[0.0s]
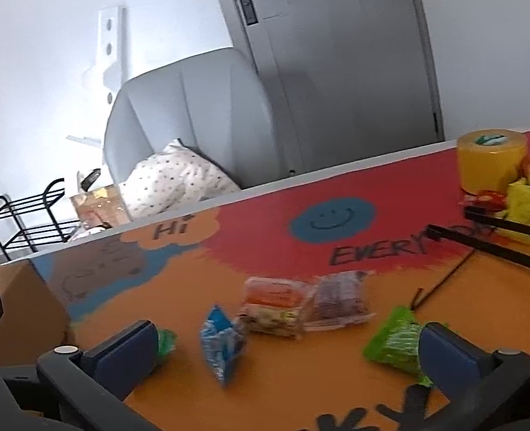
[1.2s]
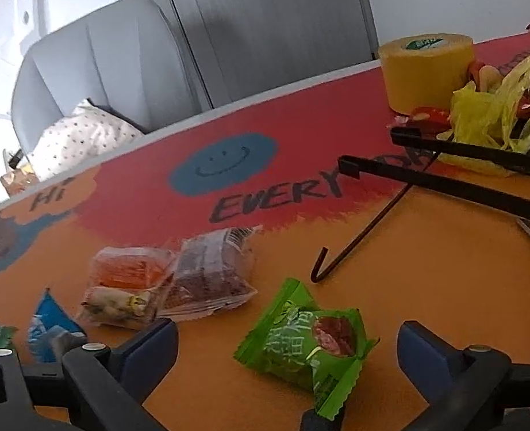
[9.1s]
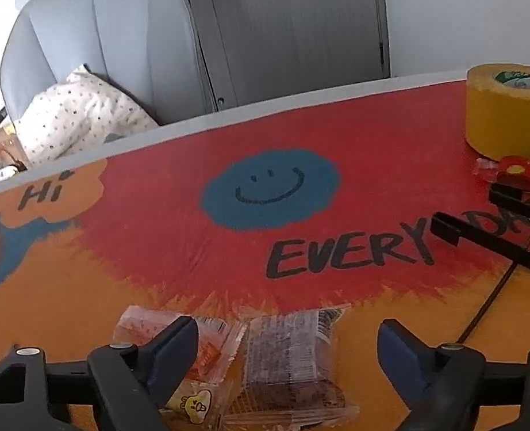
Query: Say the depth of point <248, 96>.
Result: Approximately 1.92 metres.
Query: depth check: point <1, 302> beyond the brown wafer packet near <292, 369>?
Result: Yep.
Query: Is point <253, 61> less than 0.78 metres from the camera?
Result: Nope.
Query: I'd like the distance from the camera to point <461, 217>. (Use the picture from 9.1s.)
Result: Approximately 0.24 metres.
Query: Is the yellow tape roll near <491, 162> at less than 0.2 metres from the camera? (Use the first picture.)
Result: Nope.
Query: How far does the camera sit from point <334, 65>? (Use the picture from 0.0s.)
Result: Approximately 1.90 metres.
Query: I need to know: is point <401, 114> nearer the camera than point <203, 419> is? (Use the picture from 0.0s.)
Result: Nope.
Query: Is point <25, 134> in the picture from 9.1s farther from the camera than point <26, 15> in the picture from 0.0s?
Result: Nope.
